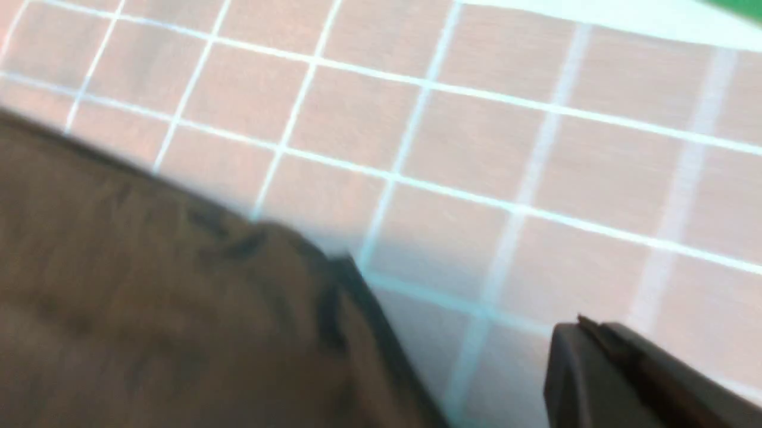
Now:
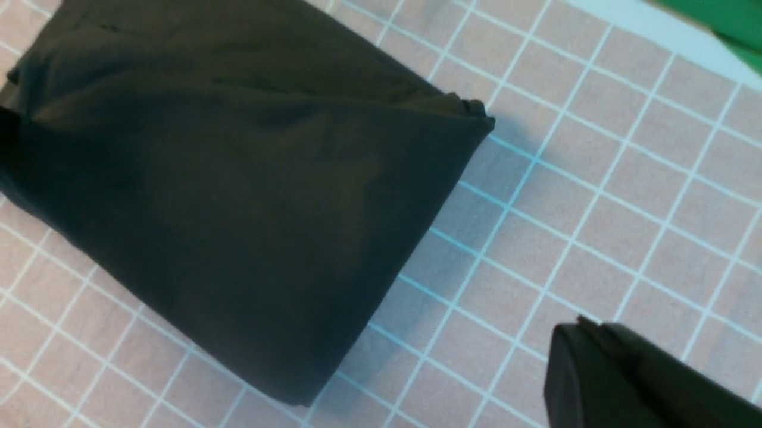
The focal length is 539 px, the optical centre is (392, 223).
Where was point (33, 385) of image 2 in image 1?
out of view
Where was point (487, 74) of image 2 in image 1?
[252, 139]
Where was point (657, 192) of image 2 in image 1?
[611, 302]
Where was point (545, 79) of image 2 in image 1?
[351, 126]
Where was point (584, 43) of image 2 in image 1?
[408, 44]
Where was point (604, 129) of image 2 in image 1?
[477, 195]
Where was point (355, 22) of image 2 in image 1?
[32, 103]
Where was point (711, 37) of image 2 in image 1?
out of view
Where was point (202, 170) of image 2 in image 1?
out of view
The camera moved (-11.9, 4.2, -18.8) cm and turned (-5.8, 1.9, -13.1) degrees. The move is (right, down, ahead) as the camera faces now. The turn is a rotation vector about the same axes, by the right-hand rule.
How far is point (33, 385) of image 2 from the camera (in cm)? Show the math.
Same point in image 1: out of view, so can't triangulate
Estimated depth ≈ 39.9 cm
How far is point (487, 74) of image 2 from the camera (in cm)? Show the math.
Same point in image 1: (252, 139)
Lens distortion: small
Corrected for the turn = (252, 139) rotated by (5.8, -1.9, 13.1) degrees = (259, 49)
Parallax in x = 259 - 487 = -228 px
Pixels from centre = 259 - 392 = -133 px
Depth = (focal length · move right - pixels from centre · move ahead) / parallax = (539 · (-11.9) - (-133) · (-18.8)) / (-228) = (-6414.1 - 2500.4) / (-228) = -8914.5 / (-228) = 39.1 cm
